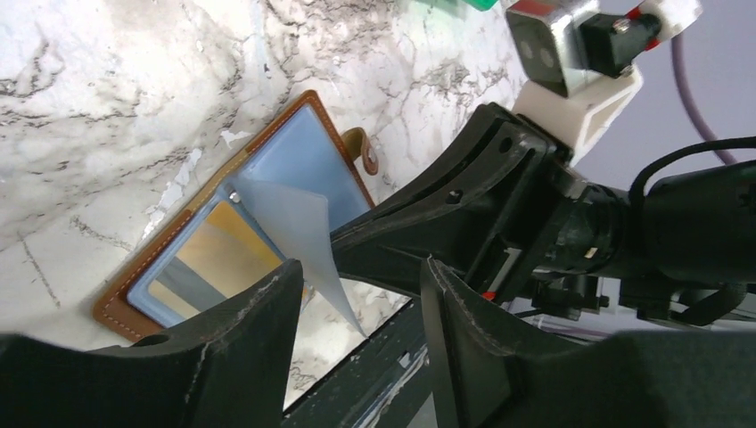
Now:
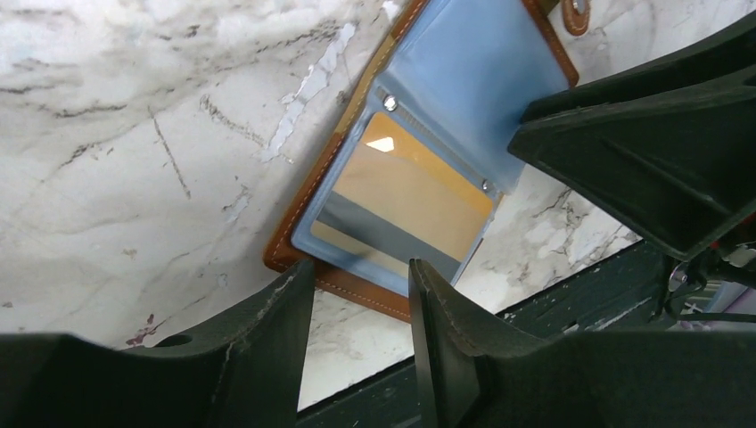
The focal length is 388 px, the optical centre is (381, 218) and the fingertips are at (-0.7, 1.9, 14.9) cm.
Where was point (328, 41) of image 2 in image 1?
[181, 163]
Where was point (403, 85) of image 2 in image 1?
[244, 188]
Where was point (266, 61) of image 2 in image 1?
[129, 183]
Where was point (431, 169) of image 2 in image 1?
[257, 249]
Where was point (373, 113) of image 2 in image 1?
[219, 201]
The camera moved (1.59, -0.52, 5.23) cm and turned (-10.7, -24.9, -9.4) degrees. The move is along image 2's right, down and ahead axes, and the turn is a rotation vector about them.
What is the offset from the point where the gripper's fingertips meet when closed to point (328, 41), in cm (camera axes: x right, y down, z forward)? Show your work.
Same point in image 1: (181, 163)
Lens distortion: small
Without the rotation = (181, 163) rotated by (10.7, 24.9, 9.4) degrees = (376, 79)
Parallax in x = 376 - 328 = 48 px
Pixels from centre = 376 - 381 = -5 px
Depth = (focal length * move right - pixels from centre * move ahead) / parallax = (388 * 1.59 - (-5) * 5.23) / 48 = (616.92 - (-26.15)) / 48 = 643.07 / 48 = 13.4 cm
Right of the camera = (x - centre x) * depth / focal length = (328 - 381) * 13.4 / 388 = -1.8 cm
Down from the camera = (y - centre y) * depth / focal length = (41 - 218) * 13.4 / 388 = -6.1 cm
Offset = (right, down, depth) - fingertips = (-1.8, -6.1, 13.4) - (-0.7, 1.9, 14.9) = (-1.1, -8.0, -1.5) cm
Between the fingers? no
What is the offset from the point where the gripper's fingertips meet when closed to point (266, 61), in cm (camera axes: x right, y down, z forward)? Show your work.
Same point in image 1: (129, 183)
Lens distortion: small
Without the rotation = (129, 183) rotated by (10.7, 24.9, 9.4) degrees = (333, 95)
Parallax in x = 333 - 266 = 67 px
Pixels from centre = 333 - 381 = -48 px
Depth = (focal length * move right - pixels from centre * move ahead) / parallax = (388 * 1.59 - (-48) * 5.23) / 67 = (616.92 - (-251.04)) / 67 = 867.96 / 67 = 13.0 cm
Right of the camera = (x - centre x) * depth / focal length = (266 - 381) * 13.0 / 388 = -3.9 cm
Down from the camera = (y - centre y) * depth / focal length = (61 - 218) * 13.0 / 388 = -5.3 cm
Offset = (right, down, depth) - fingertips = (-3.9, -5.3, 13.0) - (-0.7, 1.9, 14.9) = (-3.2, -7.2, -1.9) cm
Between the fingers? no
